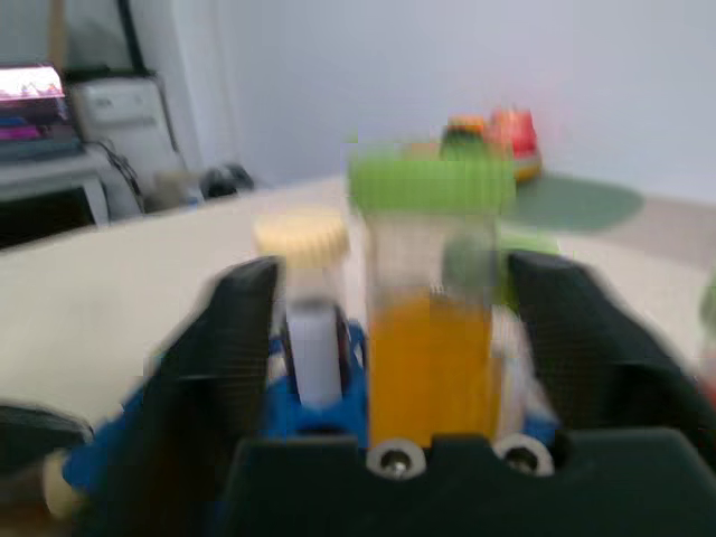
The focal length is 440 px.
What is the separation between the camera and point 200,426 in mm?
74

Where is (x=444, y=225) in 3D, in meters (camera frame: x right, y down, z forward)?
(0.018, -0.008, 0.087)

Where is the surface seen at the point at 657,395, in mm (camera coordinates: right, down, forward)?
(47, 20, 68)

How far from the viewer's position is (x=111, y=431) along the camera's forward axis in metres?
0.167

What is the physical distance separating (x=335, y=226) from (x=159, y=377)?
0.293 feet

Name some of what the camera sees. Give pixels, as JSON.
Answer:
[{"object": "green-capped yellow tube", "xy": [431, 336]}]

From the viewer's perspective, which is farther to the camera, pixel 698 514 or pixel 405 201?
pixel 405 201

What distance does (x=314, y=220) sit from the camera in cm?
15.4

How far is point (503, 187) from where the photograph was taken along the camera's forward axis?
0.274ft

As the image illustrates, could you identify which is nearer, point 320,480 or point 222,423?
point 320,480

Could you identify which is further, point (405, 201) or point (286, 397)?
point (286, 397)

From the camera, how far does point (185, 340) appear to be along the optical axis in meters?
0.078

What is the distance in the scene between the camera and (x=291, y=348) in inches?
6.35

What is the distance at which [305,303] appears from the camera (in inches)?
6.03

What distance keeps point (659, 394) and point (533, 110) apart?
2.060 ft

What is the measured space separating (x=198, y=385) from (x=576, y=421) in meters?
0.065

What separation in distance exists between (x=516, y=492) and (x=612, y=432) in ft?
0.054

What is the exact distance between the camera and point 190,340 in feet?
0.255
